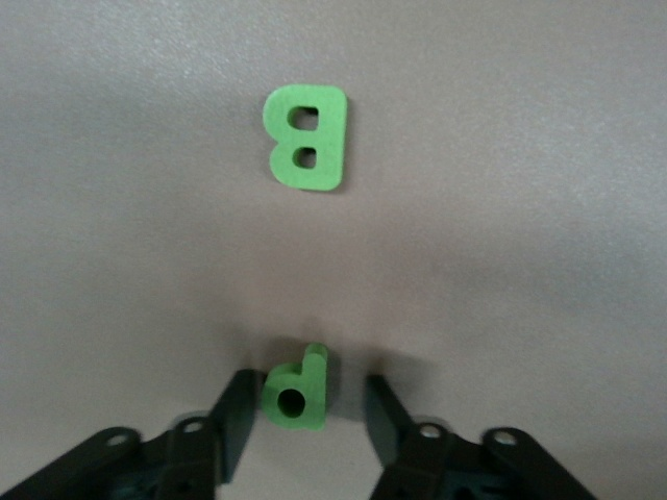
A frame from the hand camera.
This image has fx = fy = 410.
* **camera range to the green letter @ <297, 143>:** 12 cm.
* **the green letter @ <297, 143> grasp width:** 2 cm.
